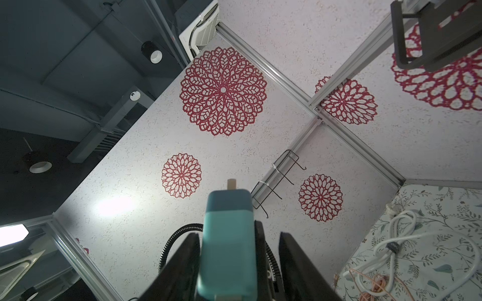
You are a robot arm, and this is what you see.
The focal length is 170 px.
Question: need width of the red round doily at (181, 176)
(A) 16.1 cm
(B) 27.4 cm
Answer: A

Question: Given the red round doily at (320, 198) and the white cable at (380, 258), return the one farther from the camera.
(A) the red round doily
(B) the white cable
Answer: A

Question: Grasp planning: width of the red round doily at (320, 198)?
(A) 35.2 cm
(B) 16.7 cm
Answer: B

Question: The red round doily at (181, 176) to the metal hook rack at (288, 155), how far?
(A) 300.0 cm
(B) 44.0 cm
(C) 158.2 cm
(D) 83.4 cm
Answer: B

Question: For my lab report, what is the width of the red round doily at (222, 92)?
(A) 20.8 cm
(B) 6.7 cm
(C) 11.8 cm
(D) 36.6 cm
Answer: D

